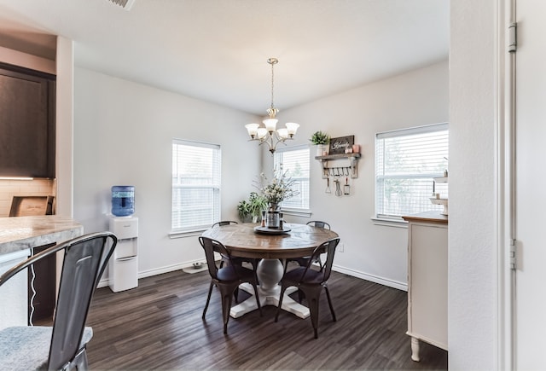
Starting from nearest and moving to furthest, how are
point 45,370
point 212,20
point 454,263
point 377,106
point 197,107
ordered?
point 45,370, point 454,263, point 212,20, point 377,106, point 197,107

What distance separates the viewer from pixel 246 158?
5031mm

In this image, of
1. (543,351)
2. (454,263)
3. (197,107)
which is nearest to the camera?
(543,351)

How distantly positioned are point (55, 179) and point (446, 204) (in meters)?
3.62

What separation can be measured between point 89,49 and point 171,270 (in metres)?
3.09

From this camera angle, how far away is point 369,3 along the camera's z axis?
208 centimetres

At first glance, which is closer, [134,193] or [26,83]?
[26,83]

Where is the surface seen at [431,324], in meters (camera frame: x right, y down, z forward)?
(1.14, 1.00, 1.83)

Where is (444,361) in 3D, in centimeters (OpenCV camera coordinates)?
(131, 134, 193)

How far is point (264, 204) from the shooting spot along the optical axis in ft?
15.6

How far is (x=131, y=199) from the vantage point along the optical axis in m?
3.45

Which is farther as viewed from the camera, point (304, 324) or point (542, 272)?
point (304, 324)

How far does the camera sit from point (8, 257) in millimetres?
1050

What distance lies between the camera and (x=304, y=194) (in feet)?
15.2

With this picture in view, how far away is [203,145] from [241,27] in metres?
2.38

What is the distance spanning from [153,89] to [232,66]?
56.9 inches

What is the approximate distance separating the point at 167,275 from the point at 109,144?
6.70 feet

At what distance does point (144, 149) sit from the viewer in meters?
3.74

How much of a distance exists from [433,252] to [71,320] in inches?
80.6

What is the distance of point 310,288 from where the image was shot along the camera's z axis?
7.61 ft

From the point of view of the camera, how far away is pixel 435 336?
5.93ft

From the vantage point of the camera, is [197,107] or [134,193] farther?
[197,107]

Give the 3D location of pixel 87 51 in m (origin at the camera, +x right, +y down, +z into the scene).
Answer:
(-2.06, -1.49, 2.81)
